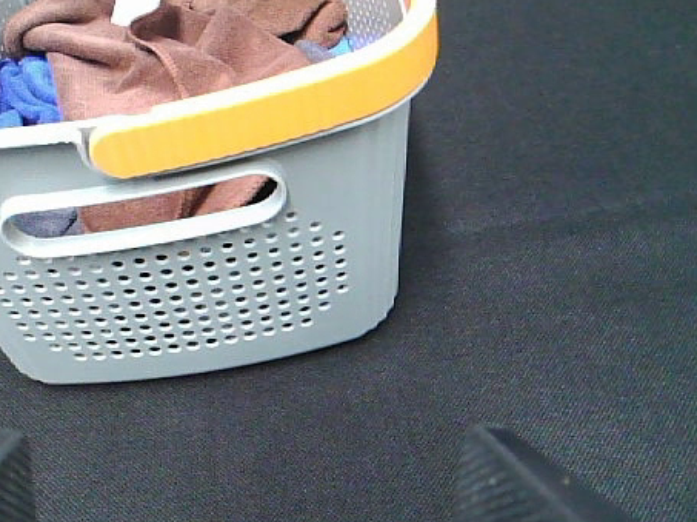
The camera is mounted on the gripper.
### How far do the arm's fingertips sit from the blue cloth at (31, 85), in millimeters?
431 mm

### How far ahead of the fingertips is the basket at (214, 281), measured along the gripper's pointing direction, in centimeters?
23.7 cm

